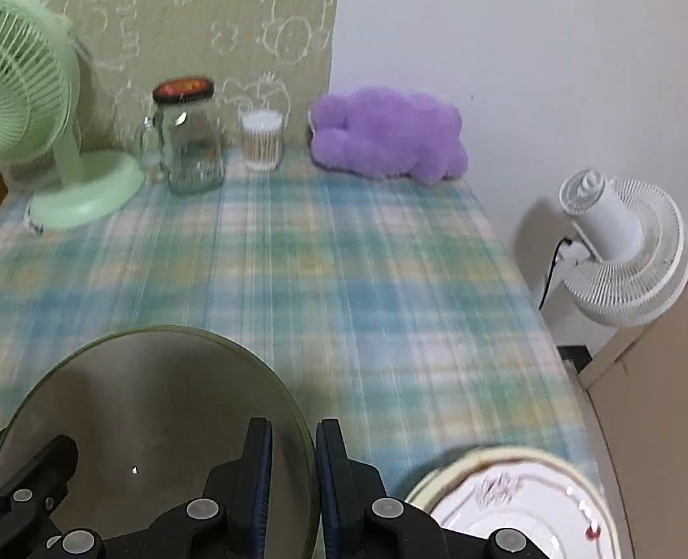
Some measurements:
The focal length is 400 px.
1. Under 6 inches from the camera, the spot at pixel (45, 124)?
no
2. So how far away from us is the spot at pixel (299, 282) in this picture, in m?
0.391 meters
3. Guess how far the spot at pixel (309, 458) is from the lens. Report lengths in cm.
10.5 centimeters
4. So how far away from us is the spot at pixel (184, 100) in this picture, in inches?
14.8 inches
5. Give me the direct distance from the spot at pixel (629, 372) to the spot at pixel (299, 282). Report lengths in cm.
120.1 centimeters
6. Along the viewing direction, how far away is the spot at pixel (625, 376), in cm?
104.9 centimeters
